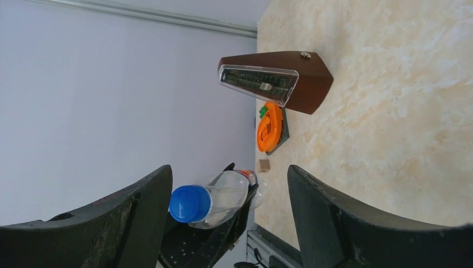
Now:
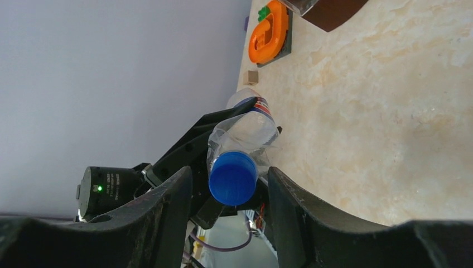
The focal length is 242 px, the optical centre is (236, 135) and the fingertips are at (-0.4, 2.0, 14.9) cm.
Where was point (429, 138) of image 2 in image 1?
[408, 183]
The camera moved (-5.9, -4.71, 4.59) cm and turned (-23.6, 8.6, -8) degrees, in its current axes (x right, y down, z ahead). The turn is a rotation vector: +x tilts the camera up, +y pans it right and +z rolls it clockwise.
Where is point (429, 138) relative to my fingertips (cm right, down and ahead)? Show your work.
In image 1: (408, 183)
Lens distortion: small
With the camera's turn undone = (408, 183) rotated by (23.6, -8.6, 8) degrees = (356, 101)
Parallax in x = 356 − 429 = -73 px
Pixels from centre = 356 − 236 = 120 px
Depth = (focal length × move right − pixels from centre × move ahead) / parallax = (242 × (-5.9) − 120 × 4.59) / (-73) = (-1427.8 − 550.8) / (-73) = -1978.6 / (-73) = 27.1 cm
Right of the camera ≈ 21.9 cm
Down from the camera ≈ 0.3 cm
Offset = (right, down, depth) − fingertips = (21.9, 0.3, 27.1) − (-0.4, 2.0, 14.9) = (22.3, -1.7, 12.2) cm
If I closed now, would that point be between the fingertips? no
